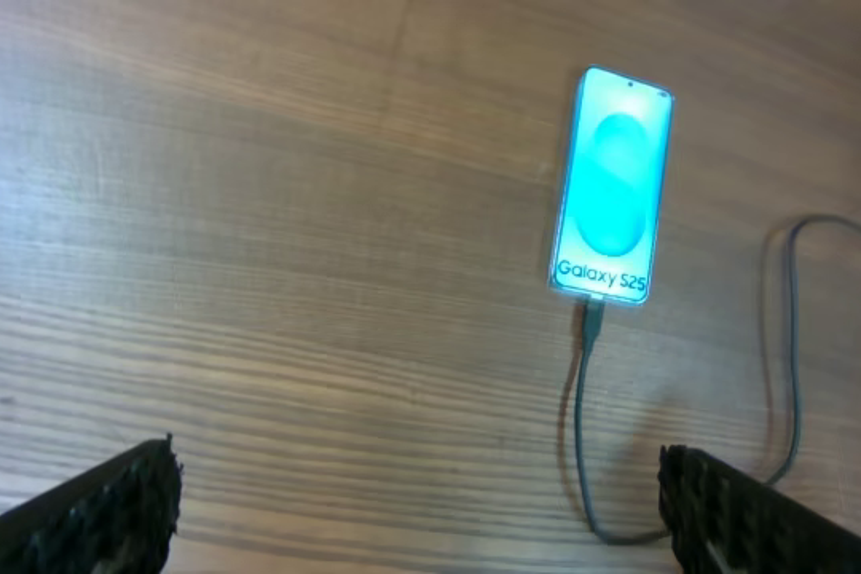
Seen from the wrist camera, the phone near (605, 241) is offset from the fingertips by 4.4 inches right.
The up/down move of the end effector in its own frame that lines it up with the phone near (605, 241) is 1.8 inches down.
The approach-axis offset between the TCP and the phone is 9.4 inches.
